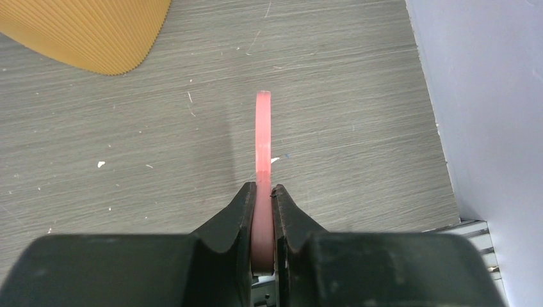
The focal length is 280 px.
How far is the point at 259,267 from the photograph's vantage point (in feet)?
0.402

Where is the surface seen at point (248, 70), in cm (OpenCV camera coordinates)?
(-2.9, -13.1, 41.8)

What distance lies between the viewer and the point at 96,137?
0.380 meters

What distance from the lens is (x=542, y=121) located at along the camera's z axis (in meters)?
0.326

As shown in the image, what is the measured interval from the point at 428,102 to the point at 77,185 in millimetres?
544

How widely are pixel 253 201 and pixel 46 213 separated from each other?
37.9 cm

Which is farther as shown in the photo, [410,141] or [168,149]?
[410,141]

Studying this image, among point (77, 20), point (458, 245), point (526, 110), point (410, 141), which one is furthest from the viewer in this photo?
point (410, 141)

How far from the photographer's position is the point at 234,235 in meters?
0.080

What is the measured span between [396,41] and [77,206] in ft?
1.778

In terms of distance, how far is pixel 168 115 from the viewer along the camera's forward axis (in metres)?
0.396

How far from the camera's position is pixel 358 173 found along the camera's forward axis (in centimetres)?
42.3

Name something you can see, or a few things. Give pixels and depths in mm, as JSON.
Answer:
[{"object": "thin pink handle", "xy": [263, 141], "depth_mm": 165}, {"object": "grey table", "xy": [358, 128], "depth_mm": 431}]

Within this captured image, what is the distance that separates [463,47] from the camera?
0.401 metres

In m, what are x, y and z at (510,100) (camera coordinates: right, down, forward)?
(0.314, -0.073, 0.356)

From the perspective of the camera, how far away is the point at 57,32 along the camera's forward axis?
0.272 metres

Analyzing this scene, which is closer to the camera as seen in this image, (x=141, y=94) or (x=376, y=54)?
(x=141, y=94)

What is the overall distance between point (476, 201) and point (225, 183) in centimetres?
40.7
